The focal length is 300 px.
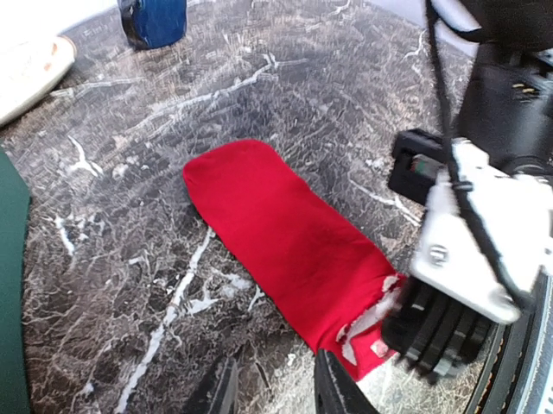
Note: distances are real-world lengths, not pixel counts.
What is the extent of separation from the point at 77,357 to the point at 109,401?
36mm

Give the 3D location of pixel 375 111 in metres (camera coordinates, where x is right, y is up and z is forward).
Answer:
(0.114, 0.105, 0.296)

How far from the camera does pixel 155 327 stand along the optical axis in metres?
0.167

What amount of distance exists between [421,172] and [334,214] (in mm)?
102

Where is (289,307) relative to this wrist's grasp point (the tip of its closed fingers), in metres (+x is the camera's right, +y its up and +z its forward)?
(0.011, -0.011, 0.089)

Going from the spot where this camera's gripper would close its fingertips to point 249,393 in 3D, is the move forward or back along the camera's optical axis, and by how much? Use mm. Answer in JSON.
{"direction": "forward", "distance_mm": 63}

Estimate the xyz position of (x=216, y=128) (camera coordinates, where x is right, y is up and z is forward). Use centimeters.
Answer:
(-4.8, 7.1, 25.7)

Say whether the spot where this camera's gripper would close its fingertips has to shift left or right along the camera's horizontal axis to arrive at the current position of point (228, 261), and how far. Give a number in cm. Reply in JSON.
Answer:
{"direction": "left", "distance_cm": 2.9}

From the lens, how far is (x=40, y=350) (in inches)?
5.68

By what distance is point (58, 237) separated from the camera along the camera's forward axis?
0.188 m

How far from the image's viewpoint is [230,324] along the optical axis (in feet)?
0.572

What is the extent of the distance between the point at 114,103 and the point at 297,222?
225 mm

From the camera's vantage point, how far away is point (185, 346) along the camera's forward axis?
0.164 metres

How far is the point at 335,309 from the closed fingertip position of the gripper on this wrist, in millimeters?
94

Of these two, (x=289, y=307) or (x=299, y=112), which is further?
(x=299, y=112)

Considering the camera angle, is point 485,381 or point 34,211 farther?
point 34,211

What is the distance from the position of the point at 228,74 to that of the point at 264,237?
200 mm

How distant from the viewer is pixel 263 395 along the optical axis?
0.153 m

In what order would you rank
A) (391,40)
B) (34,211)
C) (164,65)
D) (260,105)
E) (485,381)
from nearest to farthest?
(485,381), (34,211), (260,105), (164,65), (391,40)

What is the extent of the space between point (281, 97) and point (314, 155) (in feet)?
0.270

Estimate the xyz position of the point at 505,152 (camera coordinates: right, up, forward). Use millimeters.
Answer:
(97, 23, 94)

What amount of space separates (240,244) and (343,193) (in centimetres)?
9.3

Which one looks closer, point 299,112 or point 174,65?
point 299,112

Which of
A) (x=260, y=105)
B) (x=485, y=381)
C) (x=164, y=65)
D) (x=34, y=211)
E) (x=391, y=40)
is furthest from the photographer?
(x=391, y=40)

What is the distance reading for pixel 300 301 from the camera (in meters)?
0.181

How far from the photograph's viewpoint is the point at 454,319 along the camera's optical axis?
0.069 metres

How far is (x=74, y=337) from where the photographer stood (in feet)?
0.506
